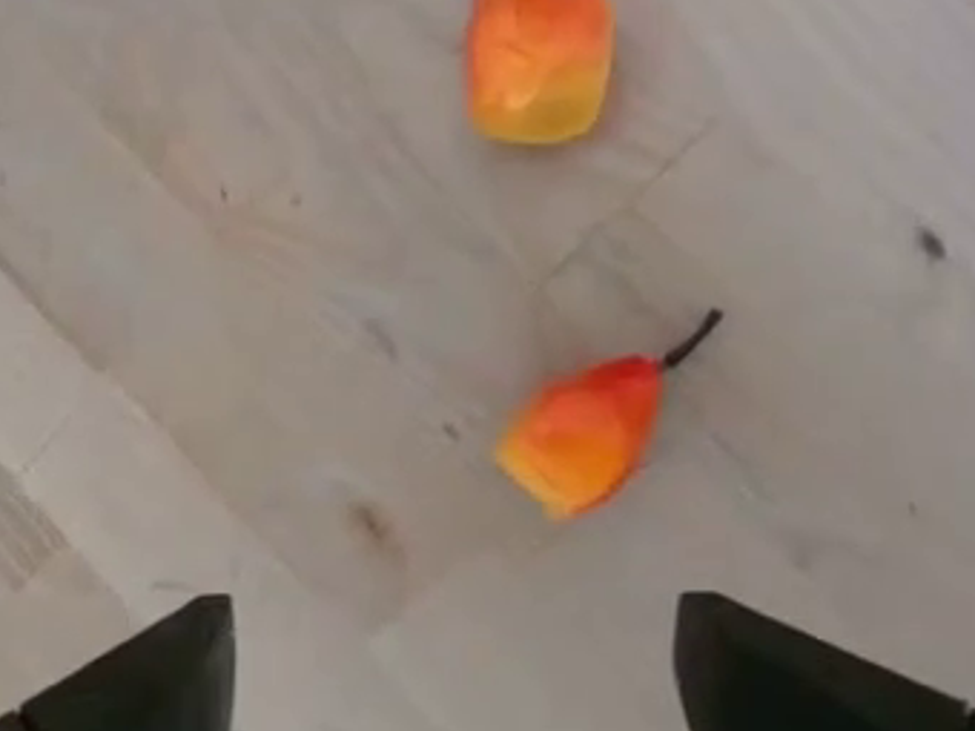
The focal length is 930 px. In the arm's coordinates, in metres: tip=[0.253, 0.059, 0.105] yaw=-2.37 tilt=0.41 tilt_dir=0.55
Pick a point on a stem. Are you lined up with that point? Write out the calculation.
Stem: pixel (692, 339)
Spot straight below the gripper: (578, 465)
Error right in the image ≈ 0.018 m
Error up in the image ≈ 0.023 m
Image right, in the arm's axes = (cos(yaw), sin(yaw)) = (cos(-2.37), sin(-2.37)) = (-0.717, -0.697)
Image up, in the arm's axes = (-sin(yaw), cos(yaw)) = (0.697, -0.717)
Move = error right × image right + error up × image up = 0.018 × (-0.717, -0.697) + 0.023 × (0.697, -0.717) = (0.003, -0.029) m
Target = tip + move = (0.253, 0.059) + (0.003, -0.029) = (0.256, 0.030) m
Length of the move = √(0.003² + (-0.029)²) = 0.029 m
Lined up (within 0.02 m)? 0.029 ≥ 0.02, so no
